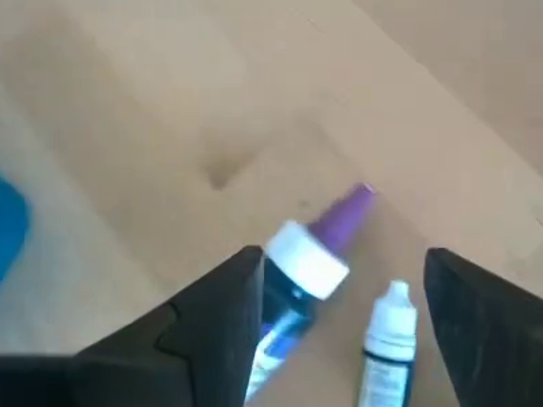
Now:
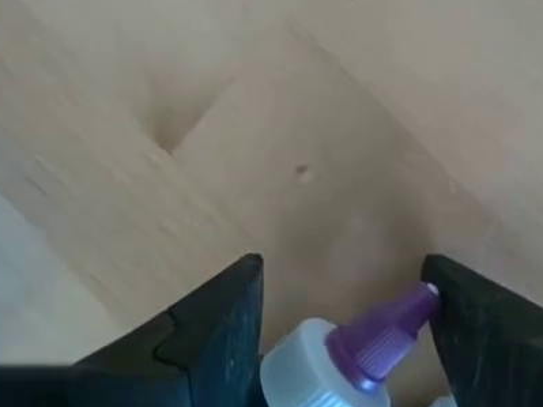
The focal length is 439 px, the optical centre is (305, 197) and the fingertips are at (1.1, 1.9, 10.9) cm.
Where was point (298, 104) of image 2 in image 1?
[304, 163]
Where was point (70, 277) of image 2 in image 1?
[143, 276]
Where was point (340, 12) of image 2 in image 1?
[332, 111]
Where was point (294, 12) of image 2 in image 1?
[305, 110]
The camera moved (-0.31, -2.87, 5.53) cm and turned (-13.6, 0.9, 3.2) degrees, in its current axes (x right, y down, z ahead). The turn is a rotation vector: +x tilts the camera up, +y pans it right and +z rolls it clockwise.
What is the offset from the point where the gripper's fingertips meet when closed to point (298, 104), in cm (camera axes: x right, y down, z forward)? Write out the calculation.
Same point in image 1: (304, 163)
Lens distortion: small
Without the rotation = (304, 163) rotated by (13.6, -0.9, -3.2) degrees = (292, 54)
Shift in y = 54 − 104 = -50 px
Pixels from centre = 54 − 197 = -143 px
Depth = (focal length × move down − pixels from centre × move ahead) / shift = (439 × (-2.87) − (-143) × 5.53) / (-50) = (-1259.93 − (-790.79)) / (-50) = -469.14 / (-50) = 9.4 cm
Right of the camera = (x − centre x) × depth / focal length = (298 − 305) × 9.4 / 439 = -0.1 cm
Down from the camera = (y − centre y) × depth / focal length = (104 − 197) × 9.4 / 439 = -2.0 cm
From the fingertips = (right, down, depth) − fingertips = (-0.1, -2.0, 9.4) − (1.1, 1.9, 10.9) = (-1.2, -3.9, -1.5) cm
Would closing now pinch that exact spot? no
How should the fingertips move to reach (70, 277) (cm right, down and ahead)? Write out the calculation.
Same point in image 1: (143, 276)
Lens distortion: small
Without the rotation = (143, 276) rotated by (13.6, -0.9, -3.2) degrees = (140, 180)
Shift in y = 180 − 277 = -97 px
Pixels from centre = 180 − 197 = -17 px
Depth = (focal length × move down − pixels from centre × move ahead) / shift = (439 × (-2.87) − (-17) × 5.53) / (-97) = (-1259.93 − (-94.01)) / (-97) = -1165.92 / (-97) = 12.0 cm
Right of the camera = (x − centre x) × depth / focal length = (70 − 305) × 12.0 / 439 = -6.4 cm
Down from the camera = (y − centre y) × depth / focal length = (277 − 197) × 12.0 / 439 = 2.2 cm
From the fingertips = (right, down, depth) − fingertips = (-6.4, 2.2, 12.0) − (1.1, 1.9, 10.9) = (-7.5, 0.3, 1.1) cm
Would closing now pinch that exact spot? no
